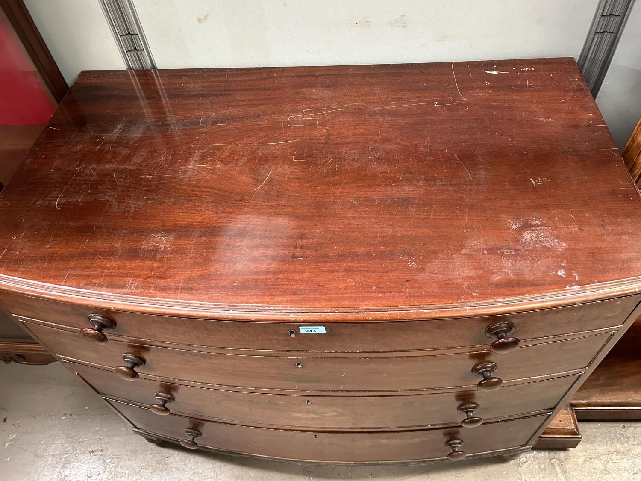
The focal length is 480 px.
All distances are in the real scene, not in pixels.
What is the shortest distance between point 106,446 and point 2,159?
0.92m

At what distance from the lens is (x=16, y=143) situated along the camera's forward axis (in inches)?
48.3

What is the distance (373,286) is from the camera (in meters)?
0.74

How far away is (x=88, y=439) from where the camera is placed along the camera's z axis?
156 centimetres

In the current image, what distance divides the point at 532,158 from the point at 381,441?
76 cm

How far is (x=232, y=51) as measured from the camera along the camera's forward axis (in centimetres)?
113

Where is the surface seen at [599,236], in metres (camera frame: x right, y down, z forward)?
(0.45, -0.01, 0.77)

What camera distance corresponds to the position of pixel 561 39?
1.08 metres

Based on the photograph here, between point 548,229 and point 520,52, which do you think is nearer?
point 548,229

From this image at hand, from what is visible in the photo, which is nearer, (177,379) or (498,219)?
(498,219)

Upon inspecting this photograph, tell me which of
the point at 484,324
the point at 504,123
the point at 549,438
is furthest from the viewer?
the point at 549,438

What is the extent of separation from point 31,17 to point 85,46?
0.12m

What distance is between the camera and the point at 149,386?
1.08 m

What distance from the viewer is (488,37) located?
1084 millimetres

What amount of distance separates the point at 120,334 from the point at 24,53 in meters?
0.72

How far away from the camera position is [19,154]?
1229mm

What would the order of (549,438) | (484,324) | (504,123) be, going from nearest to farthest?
(484,324), (504,123), (549,438)

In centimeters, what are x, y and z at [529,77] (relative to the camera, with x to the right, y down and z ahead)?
(45, -35, 104)

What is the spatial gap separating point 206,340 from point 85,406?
41.3 inches

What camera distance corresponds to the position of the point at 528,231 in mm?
791

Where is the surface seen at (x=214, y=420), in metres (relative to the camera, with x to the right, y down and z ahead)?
(-0.26, 0.44, 1.18)

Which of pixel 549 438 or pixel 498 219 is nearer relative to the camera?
pixel 498 219

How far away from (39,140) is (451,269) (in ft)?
2.88
